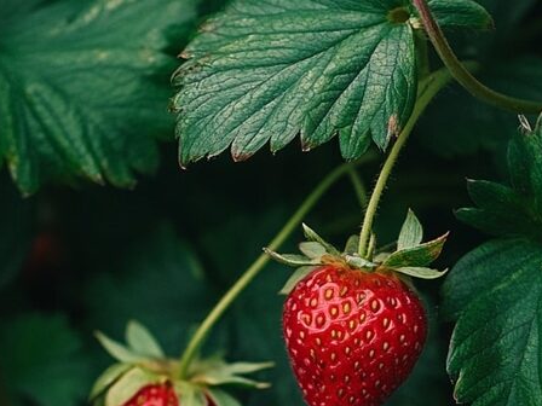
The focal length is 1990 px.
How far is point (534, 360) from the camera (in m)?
0.36
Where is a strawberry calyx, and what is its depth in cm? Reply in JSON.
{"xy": [171, 371], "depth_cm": 39.7}
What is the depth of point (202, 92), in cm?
36.8
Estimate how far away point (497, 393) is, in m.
0.36
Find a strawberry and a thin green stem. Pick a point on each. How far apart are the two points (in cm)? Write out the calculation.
Strawberry: pixel (355, 324), depth ≈ 35.6 cm
Thin green stem: pixel (259, 266), depth ≈ 38.0 cm
Offset in the image plane ≈ 2.1 cm
Depth offset = 38.0 - 35.6 = 2.4 cm
Straight-line distance = √(offset in the image plane² + depth offset²) = √(2.1² + 2.4²) = 3.2 cm
